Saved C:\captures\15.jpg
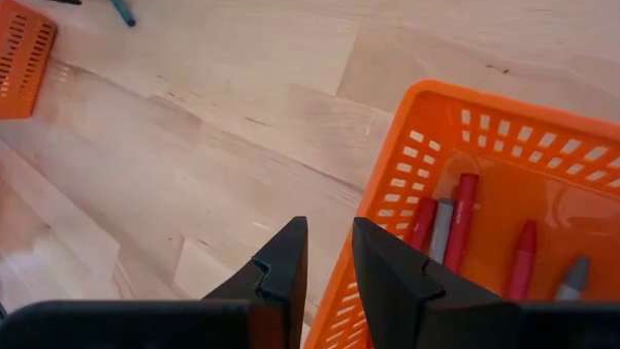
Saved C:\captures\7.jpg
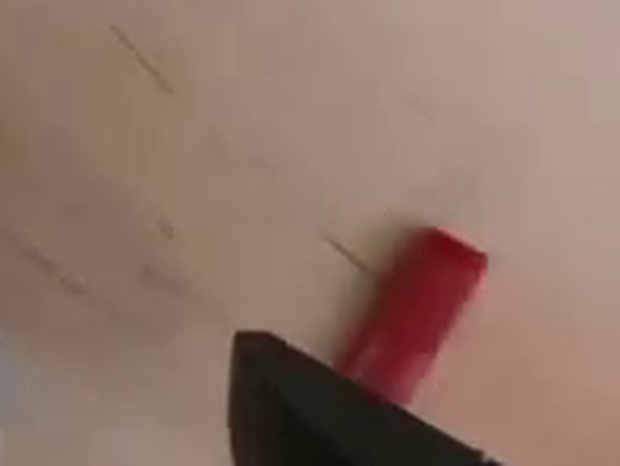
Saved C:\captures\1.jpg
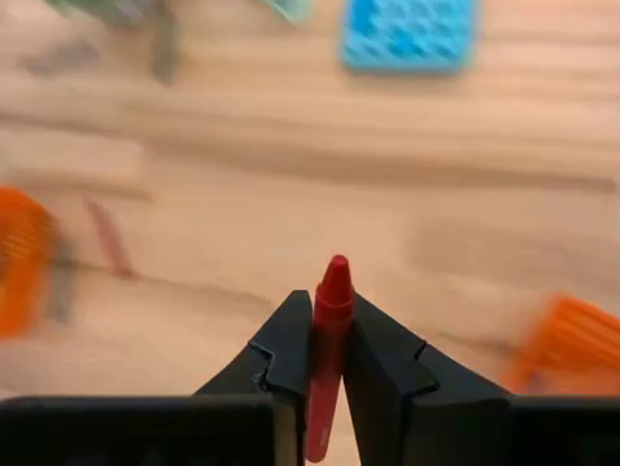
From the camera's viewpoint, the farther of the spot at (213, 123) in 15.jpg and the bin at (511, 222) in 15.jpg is the spot at (213, 123) in 15.jpg.
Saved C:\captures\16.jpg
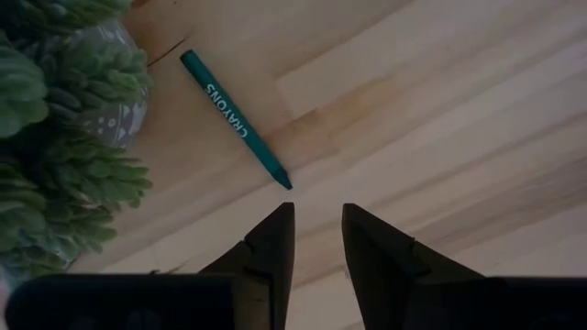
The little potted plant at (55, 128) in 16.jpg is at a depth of 7.8 centimetres.
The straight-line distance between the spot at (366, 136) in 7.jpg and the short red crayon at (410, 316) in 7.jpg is 2.4 centimetres.
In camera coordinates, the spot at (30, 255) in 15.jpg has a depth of 39.9 centimetres.
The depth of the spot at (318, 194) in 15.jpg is 20.8 centimetres.
